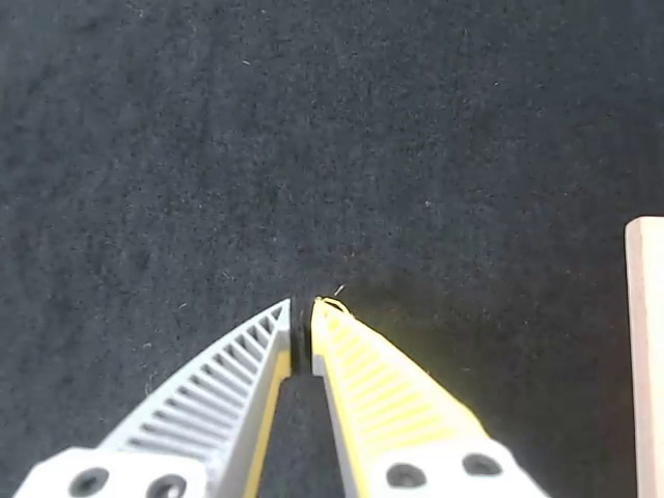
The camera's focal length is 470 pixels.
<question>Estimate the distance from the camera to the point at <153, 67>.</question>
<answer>18.0 cm</answer>
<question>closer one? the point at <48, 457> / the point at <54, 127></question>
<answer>The point at <48, 457></answer>
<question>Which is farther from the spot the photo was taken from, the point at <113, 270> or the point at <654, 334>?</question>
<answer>The point at <113, 270></answer>
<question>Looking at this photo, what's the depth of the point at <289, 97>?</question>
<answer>17.0 cm</answer>
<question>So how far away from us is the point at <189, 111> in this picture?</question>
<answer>17.3 cm</answer>
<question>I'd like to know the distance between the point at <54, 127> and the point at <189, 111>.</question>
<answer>5.2 cm</answer>
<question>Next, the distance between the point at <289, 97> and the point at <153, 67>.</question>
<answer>5.5 cm</answer>
